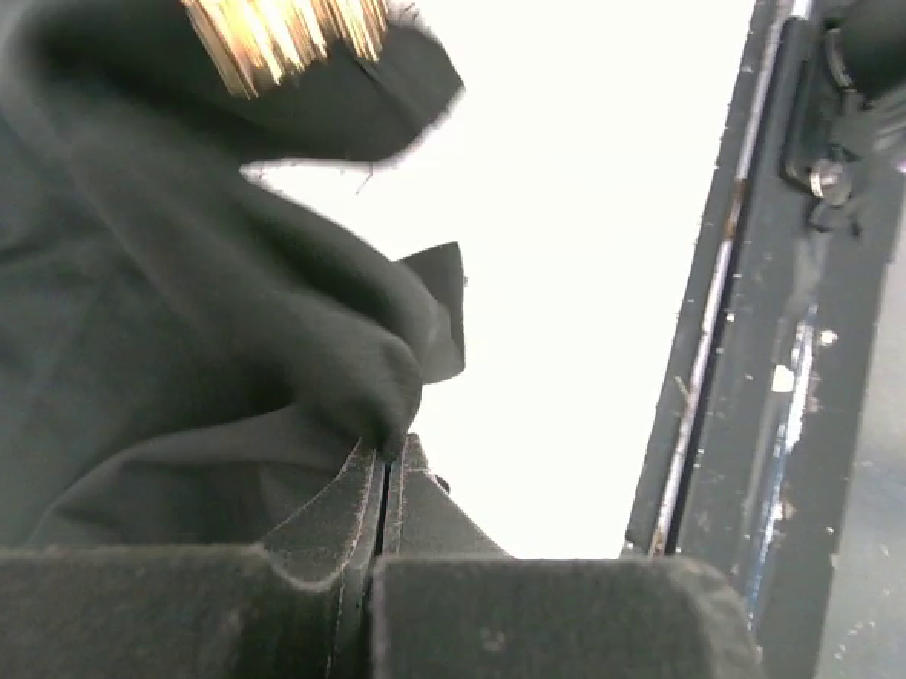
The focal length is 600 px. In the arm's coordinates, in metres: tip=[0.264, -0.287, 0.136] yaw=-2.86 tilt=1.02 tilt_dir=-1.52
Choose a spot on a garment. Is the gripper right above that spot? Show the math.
Garment: pixel (164, 348)
Going straight down, the gripper lands at: (310, 440)
Error right in the picture ~ -0.058 m
Error up in the picture ~ 0.036 m
Picture right, in the arm's axes = (cos(yaw), sin(yaw)) = (cos(-2.86), sin(-2.86)) = (-0.961, -0.278)
Picture up, in the arm's axes = (-sin(yaw), cos(yaw)) = (0.278, -0.961)
Move = error right * picture right + error up * picture up = -0.058 * (-0.961, -0.278) + 0.036 * (0.278, -0.961) = (0.066, -0.018) m
New position = tip + move = (0.264, -0.287) + (0.066, -0.018) = (0.330, -0.305) m
Length of the move = sqrt(0.066**2 + (-0.018)**2) = 0.068 m
Lined up (within 0.02 m)? 0.068 >= 0.02, so no
